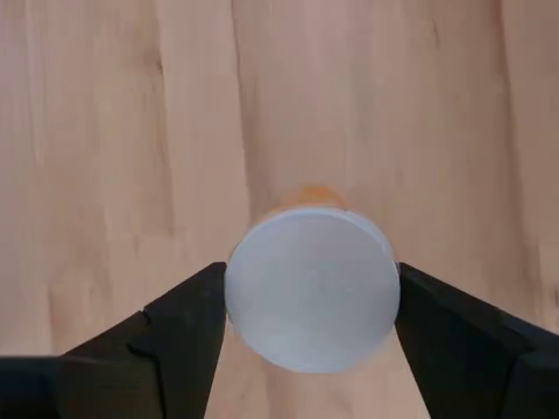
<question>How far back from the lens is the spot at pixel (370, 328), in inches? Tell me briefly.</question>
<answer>Looks like 3.9 inches.</answer>
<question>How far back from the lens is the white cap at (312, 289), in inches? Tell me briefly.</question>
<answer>Looks like 3.9 inches.</answer>
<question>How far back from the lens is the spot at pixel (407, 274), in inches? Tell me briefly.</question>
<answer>Looks like 3.8 inches.</answer>
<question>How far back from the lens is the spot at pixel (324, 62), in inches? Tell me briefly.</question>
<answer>Looks like 8.1 inches.</answer>
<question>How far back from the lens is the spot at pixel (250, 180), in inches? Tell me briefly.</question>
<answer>Looks like 8.4 inches.</answer>
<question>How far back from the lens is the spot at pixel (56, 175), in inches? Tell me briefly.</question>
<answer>Looks like 9.4 inches.</answer>
